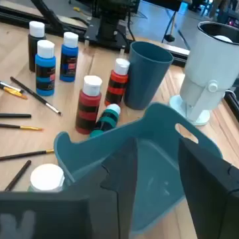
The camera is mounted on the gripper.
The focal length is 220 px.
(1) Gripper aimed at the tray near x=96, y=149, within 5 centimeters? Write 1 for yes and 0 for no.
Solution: 0
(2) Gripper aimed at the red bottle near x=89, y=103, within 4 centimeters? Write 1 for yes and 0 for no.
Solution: 0
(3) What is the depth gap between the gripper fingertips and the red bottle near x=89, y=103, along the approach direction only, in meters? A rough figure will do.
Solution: 0.22 meters or so.
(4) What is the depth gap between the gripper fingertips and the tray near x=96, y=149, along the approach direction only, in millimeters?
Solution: Something like 181 millimeters.
